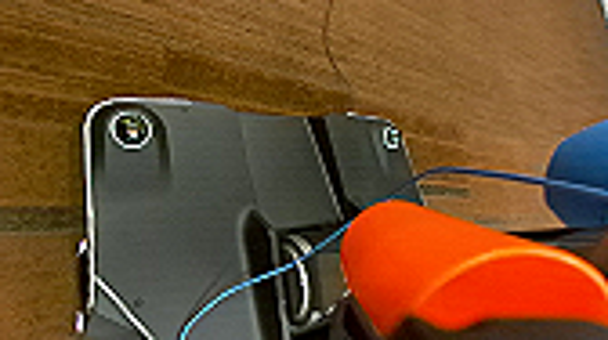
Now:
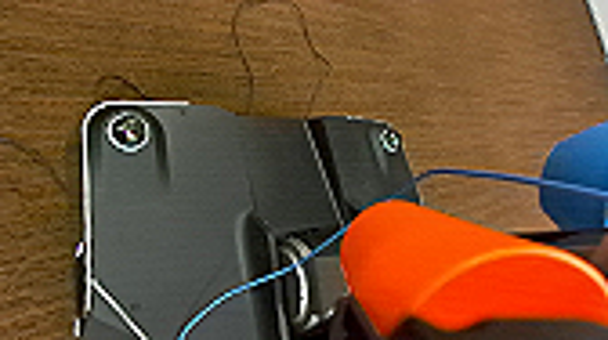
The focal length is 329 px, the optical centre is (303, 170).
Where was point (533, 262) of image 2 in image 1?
on the gripper
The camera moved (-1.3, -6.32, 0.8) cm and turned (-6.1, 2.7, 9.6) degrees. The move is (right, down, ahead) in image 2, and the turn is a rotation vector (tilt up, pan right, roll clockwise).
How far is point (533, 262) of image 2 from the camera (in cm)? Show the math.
Match in image 1: it moves with the camera, so can't triangulate
Depth ≈ 11.6 cm
